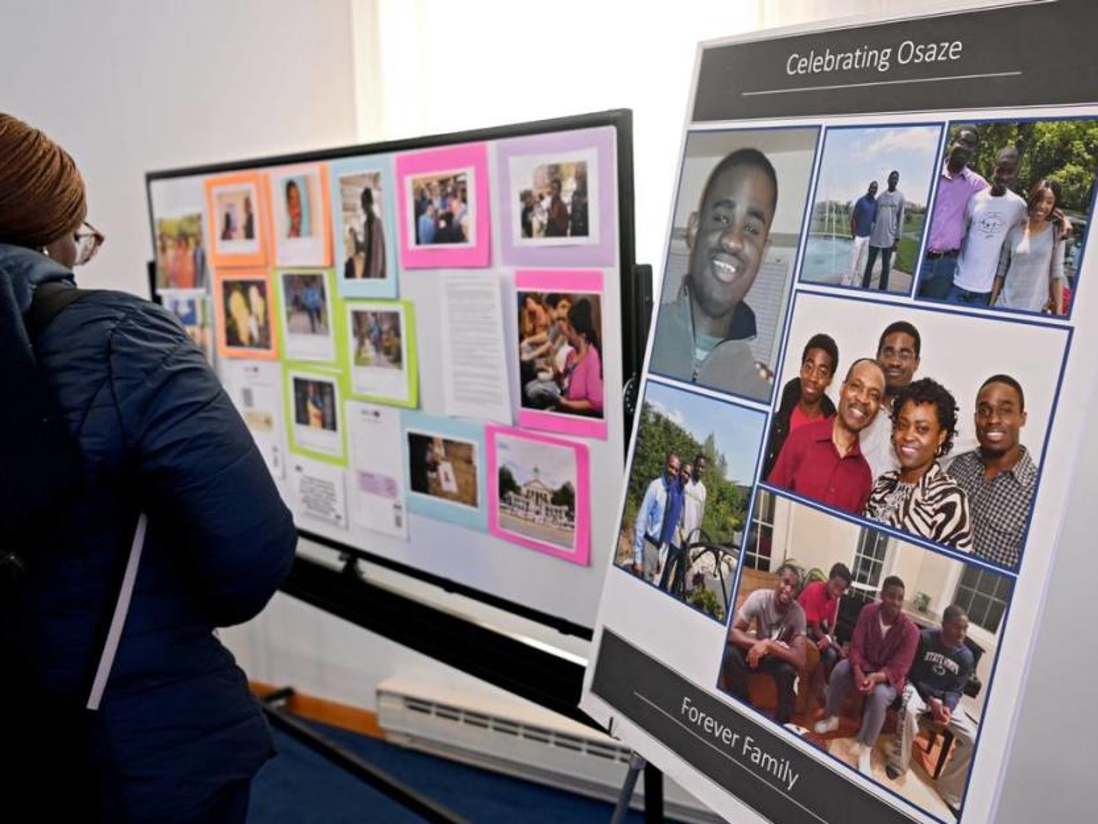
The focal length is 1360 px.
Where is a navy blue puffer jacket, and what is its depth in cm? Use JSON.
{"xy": [183, 557], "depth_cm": 185.3}
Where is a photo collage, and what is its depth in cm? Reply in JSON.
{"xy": [861, 422], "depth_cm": 152.0}
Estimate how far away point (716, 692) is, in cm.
167.6
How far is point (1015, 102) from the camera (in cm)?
140.9
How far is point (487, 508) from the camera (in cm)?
232.7
